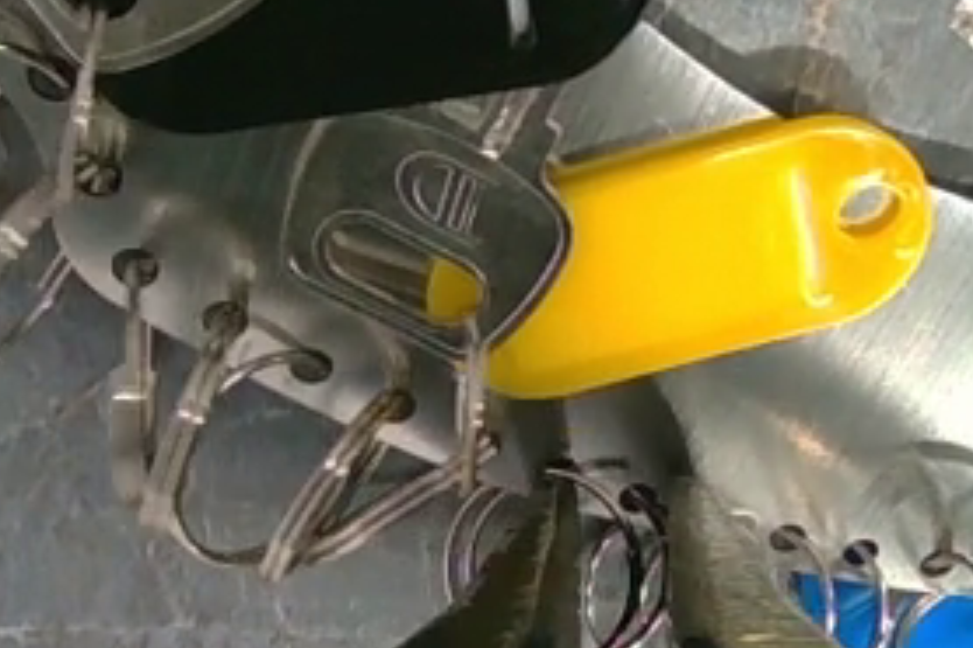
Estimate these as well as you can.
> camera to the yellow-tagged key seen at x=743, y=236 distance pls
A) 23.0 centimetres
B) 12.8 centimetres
B
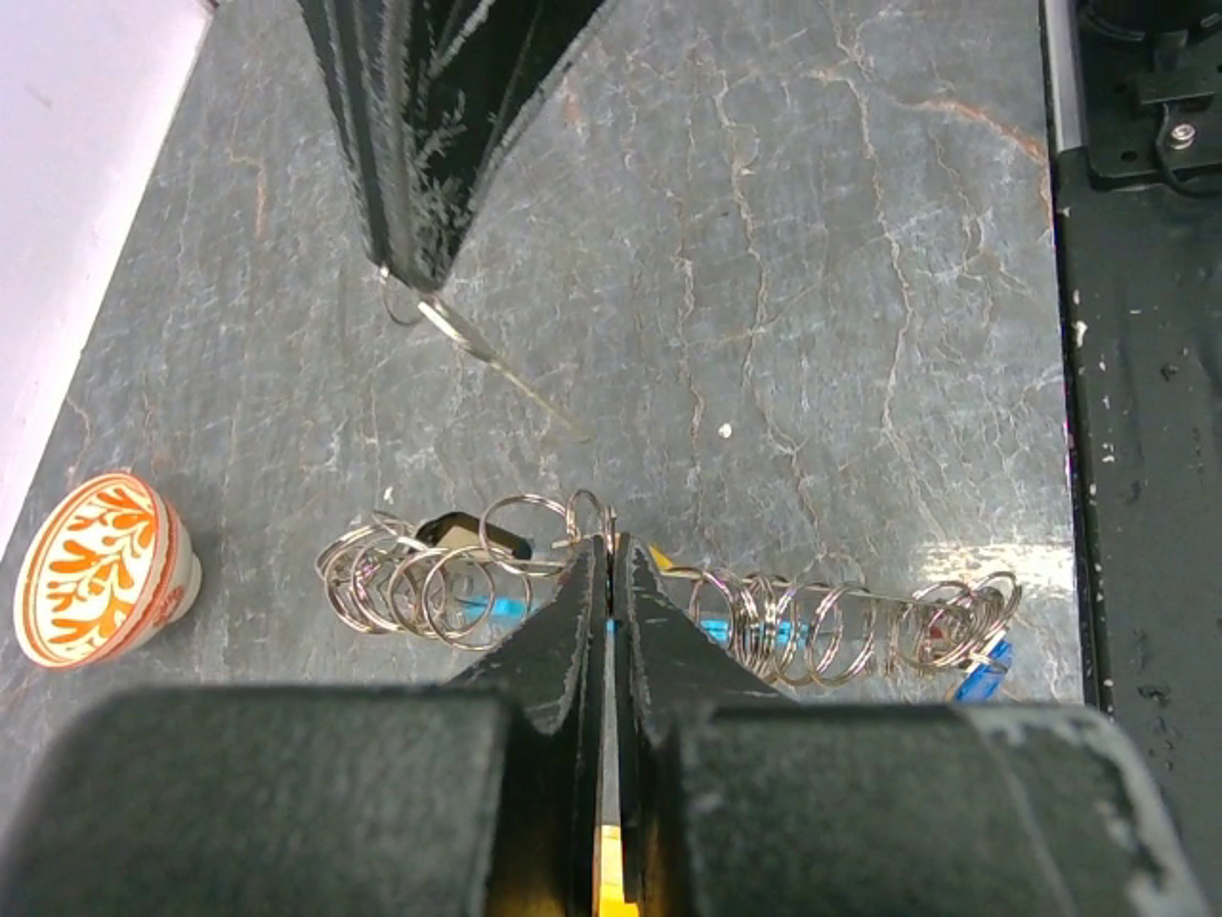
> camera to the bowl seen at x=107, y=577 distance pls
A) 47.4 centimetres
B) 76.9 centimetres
A
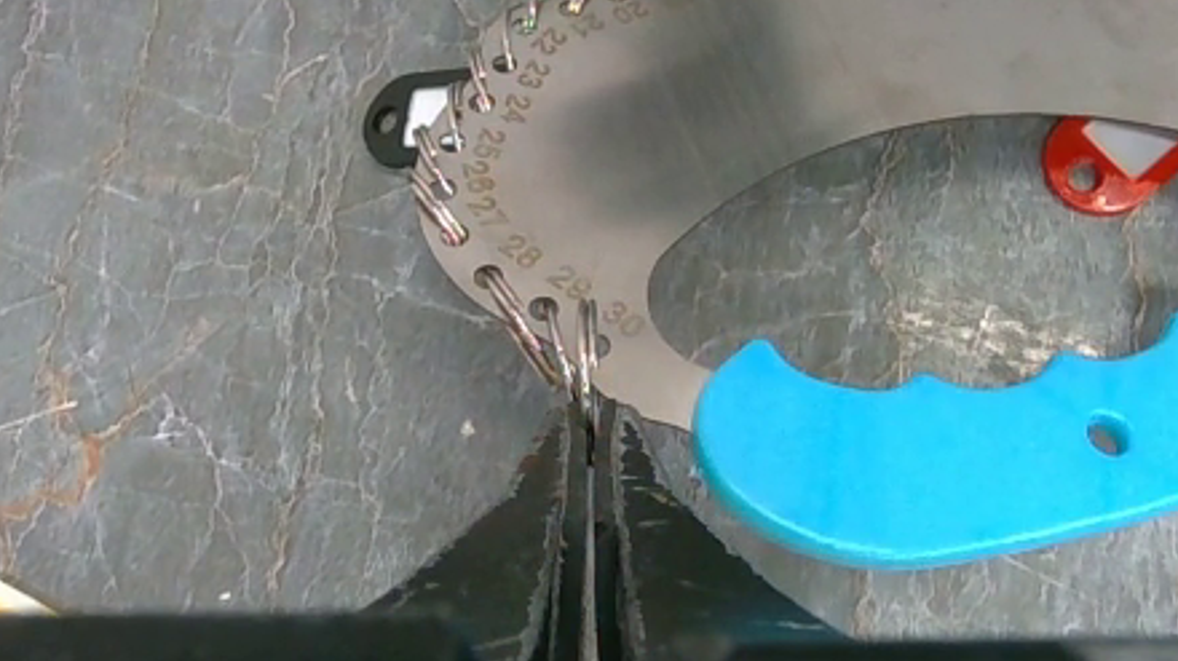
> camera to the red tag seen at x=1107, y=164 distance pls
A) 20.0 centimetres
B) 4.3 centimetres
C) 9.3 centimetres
A
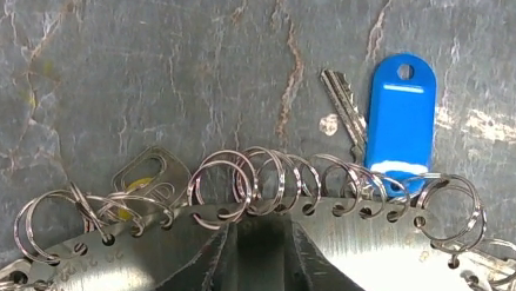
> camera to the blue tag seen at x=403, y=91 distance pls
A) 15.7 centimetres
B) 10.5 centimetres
A
